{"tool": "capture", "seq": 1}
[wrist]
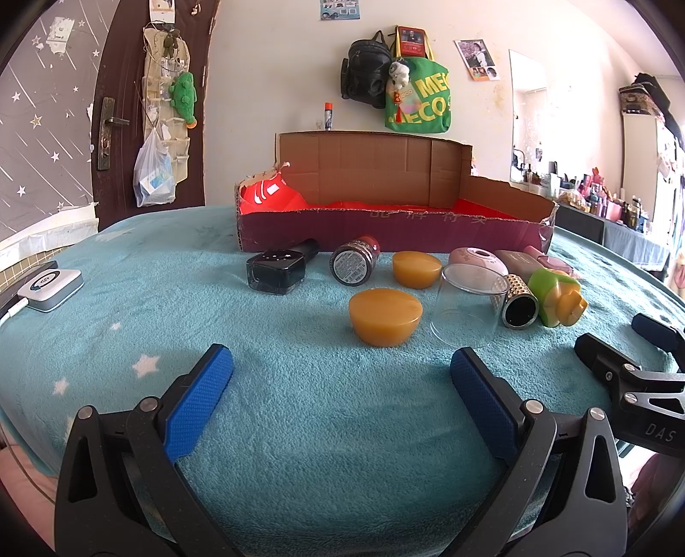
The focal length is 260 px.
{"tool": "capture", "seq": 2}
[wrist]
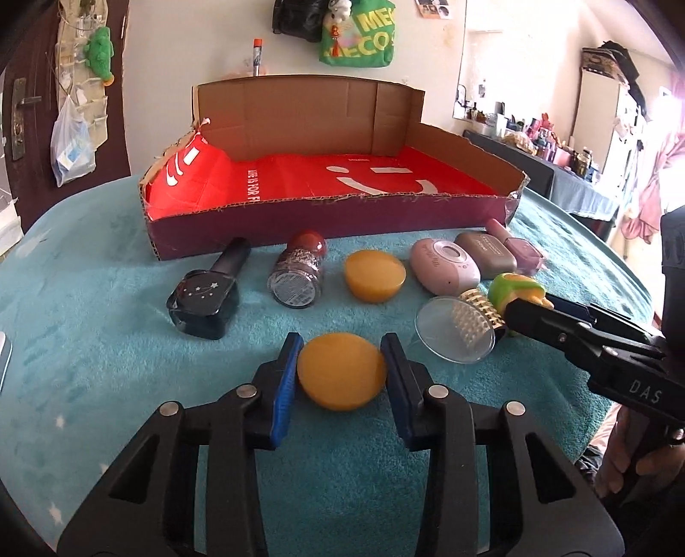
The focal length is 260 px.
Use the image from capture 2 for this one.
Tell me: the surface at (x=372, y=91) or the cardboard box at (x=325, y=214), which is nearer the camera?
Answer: Pretty sure it's the cardboard box at (x=325, y=214).
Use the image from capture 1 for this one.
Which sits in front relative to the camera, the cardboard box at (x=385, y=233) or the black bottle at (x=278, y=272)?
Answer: The closer one is the black bottle.
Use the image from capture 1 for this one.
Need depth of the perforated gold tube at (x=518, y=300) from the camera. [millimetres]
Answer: Approximately 129 mm.
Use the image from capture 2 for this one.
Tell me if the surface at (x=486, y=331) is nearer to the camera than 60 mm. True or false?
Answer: False.
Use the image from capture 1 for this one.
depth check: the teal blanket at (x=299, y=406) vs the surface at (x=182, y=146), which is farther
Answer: I'd go with the surface at (x=182, y=146).
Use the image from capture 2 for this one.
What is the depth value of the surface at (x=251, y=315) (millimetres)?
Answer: That's 140 mm.
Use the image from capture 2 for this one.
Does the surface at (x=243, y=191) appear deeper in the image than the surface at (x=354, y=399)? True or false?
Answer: True.
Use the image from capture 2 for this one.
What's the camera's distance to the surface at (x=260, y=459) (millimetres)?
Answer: The camera is 81 mm from the surface at (x=260, y=459).
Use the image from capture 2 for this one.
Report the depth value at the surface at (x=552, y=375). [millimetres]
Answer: Approximately 113 mm.
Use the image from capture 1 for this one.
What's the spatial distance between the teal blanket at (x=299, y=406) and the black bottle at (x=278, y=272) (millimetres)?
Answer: 94 mm or so.
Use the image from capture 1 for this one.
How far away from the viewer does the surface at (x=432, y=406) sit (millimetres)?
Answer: Roughly 88 mm.
